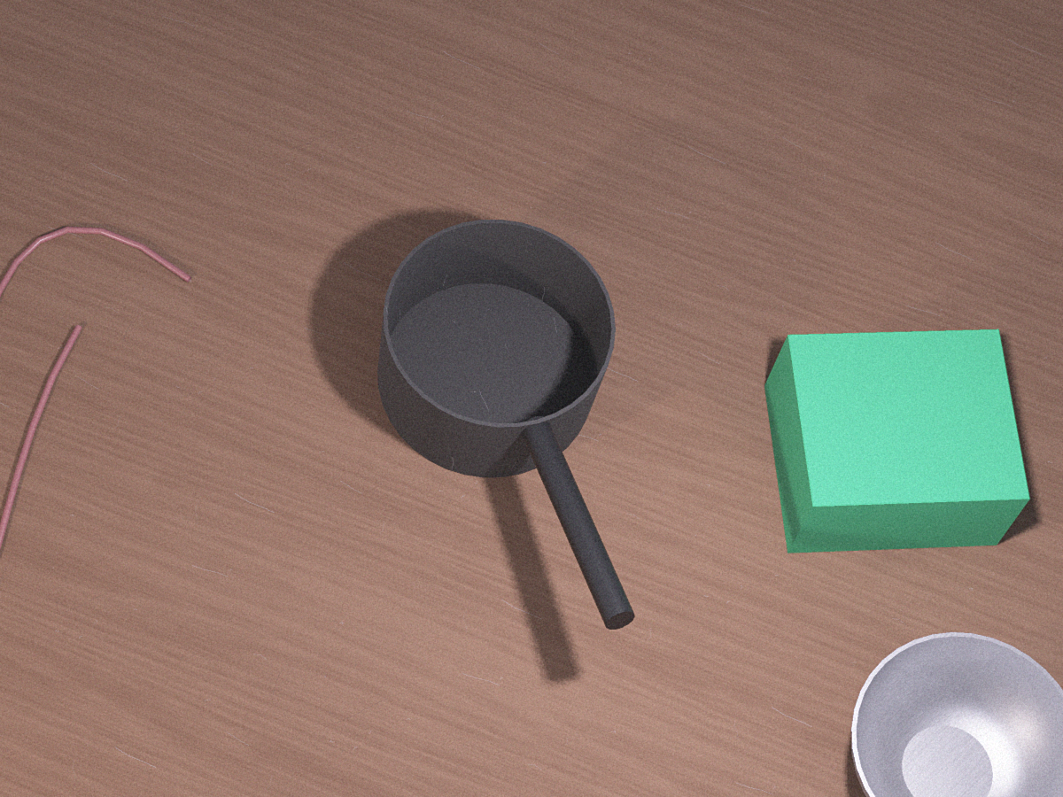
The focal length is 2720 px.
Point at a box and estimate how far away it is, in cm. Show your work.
Pixel: (895, 440)
Endpoints: (773, 444), (1018, 435)
Size in pixels = √((1018 − 773)² + (444 − 435)²) = 245 px
Actual size ≈ 18.2 cm
Distance = focal length × actual size / size in pixels = 2720 × 18.2 / 245 = 202.1 cm
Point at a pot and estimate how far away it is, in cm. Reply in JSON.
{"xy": [503, 361], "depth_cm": 206.5}
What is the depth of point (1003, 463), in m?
1.983
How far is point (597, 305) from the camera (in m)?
2.019
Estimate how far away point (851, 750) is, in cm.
191.4
